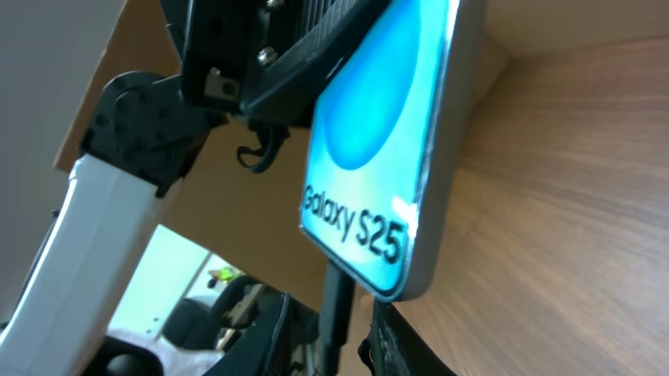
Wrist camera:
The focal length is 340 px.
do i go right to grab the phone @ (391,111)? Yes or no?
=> yes
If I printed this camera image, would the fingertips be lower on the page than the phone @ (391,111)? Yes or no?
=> yes
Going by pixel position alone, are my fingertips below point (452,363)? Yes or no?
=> no
